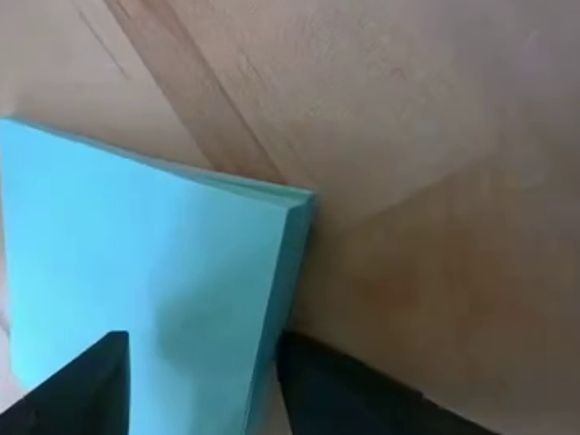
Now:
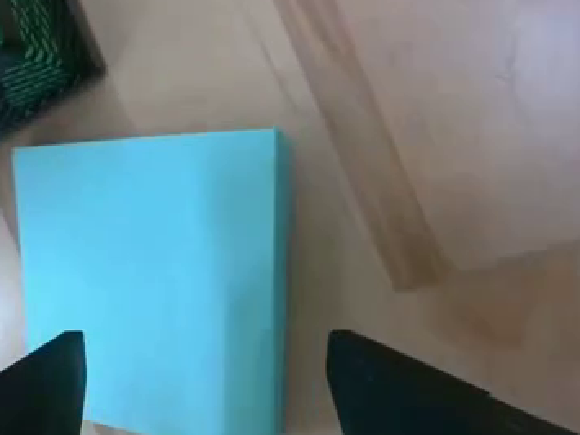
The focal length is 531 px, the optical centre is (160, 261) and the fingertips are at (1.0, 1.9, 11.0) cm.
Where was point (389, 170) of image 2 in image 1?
[231, 122]
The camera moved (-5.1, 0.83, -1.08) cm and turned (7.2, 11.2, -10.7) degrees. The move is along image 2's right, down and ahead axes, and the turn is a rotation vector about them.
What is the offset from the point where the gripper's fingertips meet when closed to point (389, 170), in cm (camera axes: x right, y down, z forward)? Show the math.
Same point in image 1: (231, 122)
Lens distortion: small
With the camera's turn undone = (231, 122) rotated by (-7.2, -11.2, 10.7) degrees = (144, 198)
Disparity in x = 144 - 389 = -245 px
Pixels from centre = 144 - 160 = -16 px
Depth = (focal length × move right - pixels from centre × move ahead) / disparity = (531 × (-5.1) - (-16) × (-1.08)) / (-245) = (-2708.1 - 17.28) / (-245) = -2725.38 / (-245) = 11.1 cm
Right of the camera = (x - centre x) × depth / focal length = (389 - 160) × 11.1 / 531 = 4.8 cm
Down from the camera = (y - centre y) × depth / focal length = (170 - 261) × 11.1 / 531 = -1.9 cm
Offset = (right, down, depth) - fingertips = (4.8, -1.9, 11.1) - (1.0, 1.9, 11.0) = (3.8, -3.8, 0.1) cm
Is that point where the fingertips would close? no
